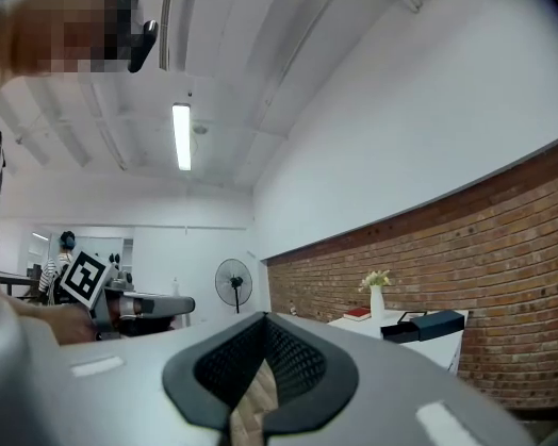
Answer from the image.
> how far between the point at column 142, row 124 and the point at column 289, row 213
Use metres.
2.726 m
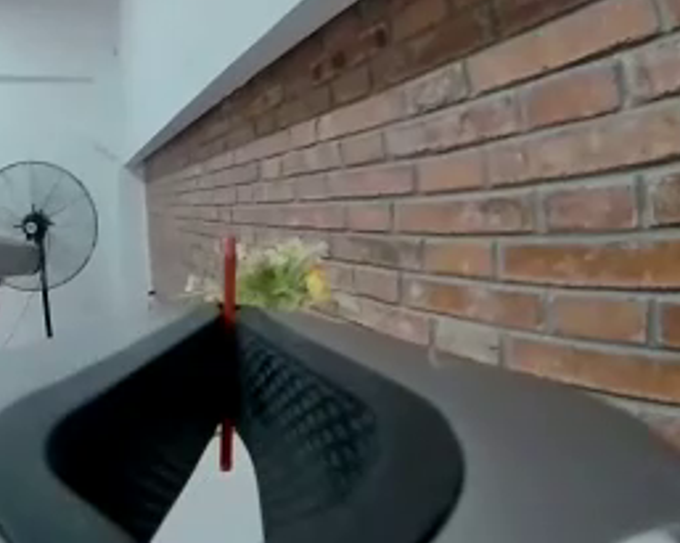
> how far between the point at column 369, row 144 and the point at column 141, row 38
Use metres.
1.561 m
